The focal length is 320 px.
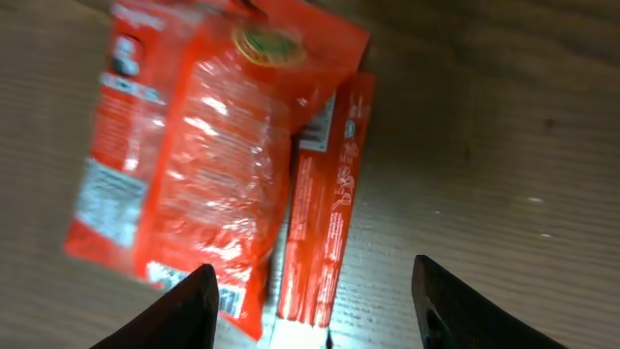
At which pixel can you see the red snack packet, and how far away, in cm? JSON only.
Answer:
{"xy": [194, 146], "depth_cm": 12.5}

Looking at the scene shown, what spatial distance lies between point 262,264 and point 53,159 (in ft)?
0.444

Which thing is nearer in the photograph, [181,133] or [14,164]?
[181,133]

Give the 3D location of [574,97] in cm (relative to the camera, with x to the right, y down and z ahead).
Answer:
(12.1, -3.4, 14.1)

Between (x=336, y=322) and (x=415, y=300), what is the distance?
0.258 feet

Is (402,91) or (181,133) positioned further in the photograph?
(402,91)

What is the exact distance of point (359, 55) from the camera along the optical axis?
0.453ft

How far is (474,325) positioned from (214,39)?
0.125m

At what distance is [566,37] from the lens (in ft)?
0.457

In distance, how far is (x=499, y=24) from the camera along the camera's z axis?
0.142 m

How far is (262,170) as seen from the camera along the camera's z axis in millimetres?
127

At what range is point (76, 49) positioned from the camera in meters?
0.167

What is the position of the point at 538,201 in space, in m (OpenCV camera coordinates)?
(0.108, 0.013, 0.146)

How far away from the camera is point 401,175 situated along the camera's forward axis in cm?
15.3

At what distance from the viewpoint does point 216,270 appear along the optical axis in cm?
13.4

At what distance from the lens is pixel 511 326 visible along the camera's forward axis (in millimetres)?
57

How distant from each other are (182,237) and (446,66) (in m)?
0.141

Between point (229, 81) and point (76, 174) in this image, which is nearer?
point (229, 81)
